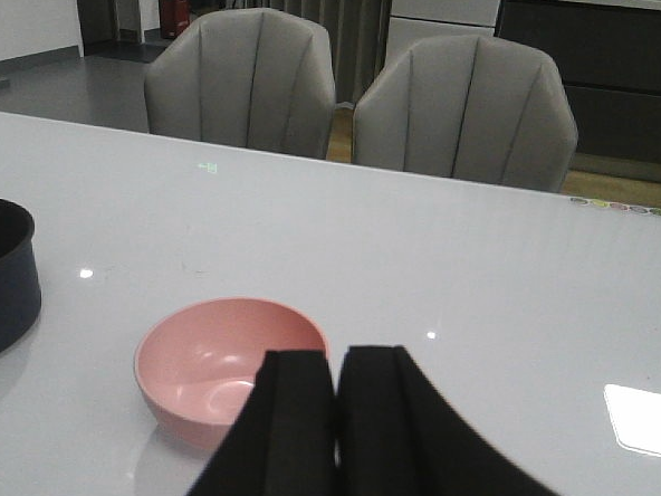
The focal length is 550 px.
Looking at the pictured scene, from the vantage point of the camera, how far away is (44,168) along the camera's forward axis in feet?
2.620

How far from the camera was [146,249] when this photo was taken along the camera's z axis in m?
0.614

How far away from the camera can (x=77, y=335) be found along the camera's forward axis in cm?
47.6

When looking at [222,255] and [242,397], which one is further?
[222,255]

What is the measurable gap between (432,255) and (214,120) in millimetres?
952

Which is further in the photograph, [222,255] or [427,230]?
[427,230]

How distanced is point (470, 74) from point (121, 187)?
0.863 metres

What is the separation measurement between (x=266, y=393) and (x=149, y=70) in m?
1.393

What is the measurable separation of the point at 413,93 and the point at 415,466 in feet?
4.155

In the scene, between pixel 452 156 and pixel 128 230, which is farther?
pixel 452 156

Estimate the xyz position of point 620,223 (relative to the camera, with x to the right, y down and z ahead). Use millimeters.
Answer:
(398, -33, 767)

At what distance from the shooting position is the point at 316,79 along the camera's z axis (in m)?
1.292

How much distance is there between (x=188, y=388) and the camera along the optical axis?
0.406 meters

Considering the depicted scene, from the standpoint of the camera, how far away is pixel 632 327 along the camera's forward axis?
55.6cm

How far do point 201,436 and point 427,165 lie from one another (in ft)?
3.541

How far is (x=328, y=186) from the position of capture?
816mm

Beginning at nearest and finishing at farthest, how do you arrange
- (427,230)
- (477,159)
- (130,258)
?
1. (130,258)
2. (427,230)
3. (477,159)

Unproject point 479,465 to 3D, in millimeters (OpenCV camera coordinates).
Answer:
(20, 30, 77)

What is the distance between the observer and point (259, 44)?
54.82 inches

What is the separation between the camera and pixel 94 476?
0.359m

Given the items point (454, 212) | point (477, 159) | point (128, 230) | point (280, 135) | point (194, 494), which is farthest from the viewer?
point (280, 135)

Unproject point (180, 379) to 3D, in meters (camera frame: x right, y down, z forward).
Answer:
(-0.110, 0.096, 0.403)

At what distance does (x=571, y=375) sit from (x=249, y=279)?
0.318 meters
